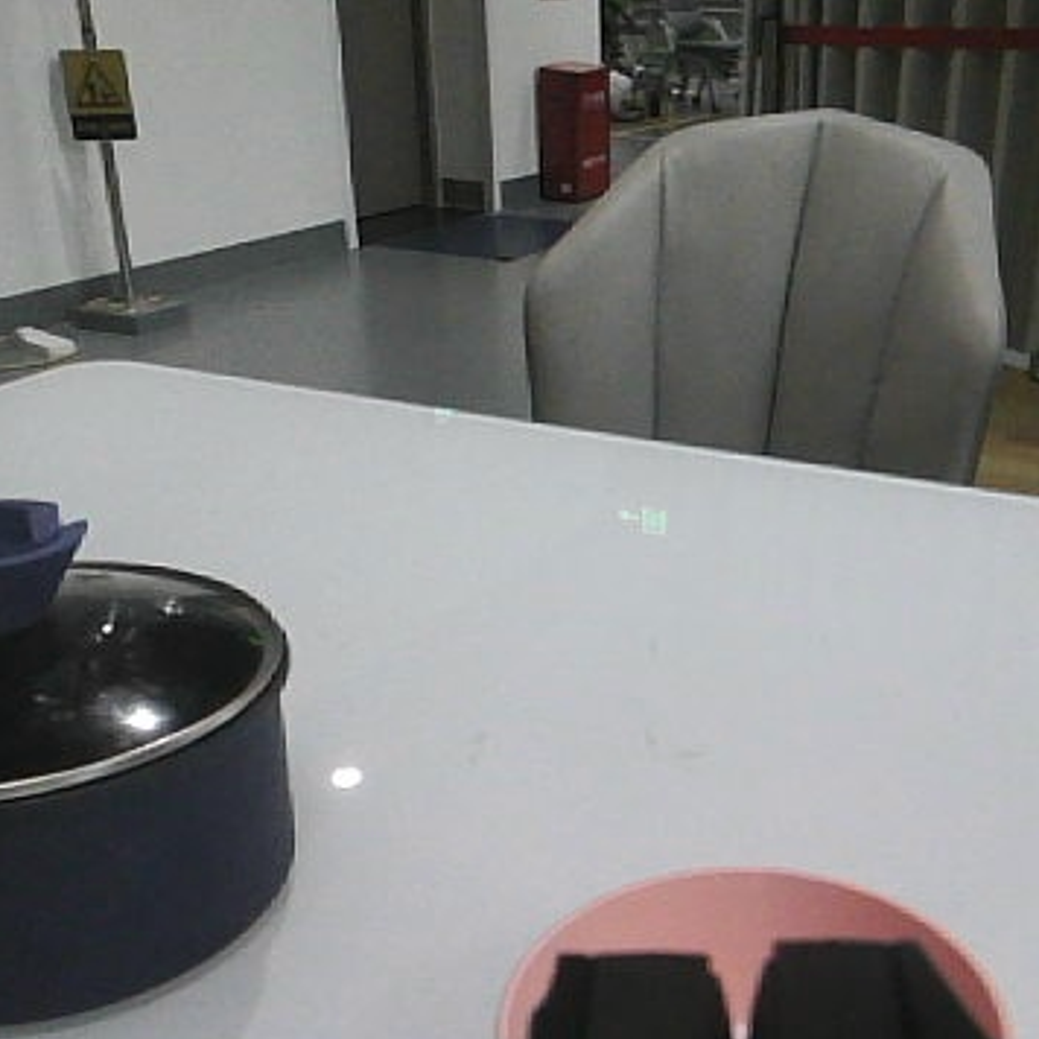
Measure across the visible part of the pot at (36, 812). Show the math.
Real size ~ 16.5 cm
Opposite edges: (37, 506), (37, 1020)
Size in pixels = 1020 - 506 = 514 px
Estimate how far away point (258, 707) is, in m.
0.46
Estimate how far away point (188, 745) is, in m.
0.43
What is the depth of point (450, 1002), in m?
0.47
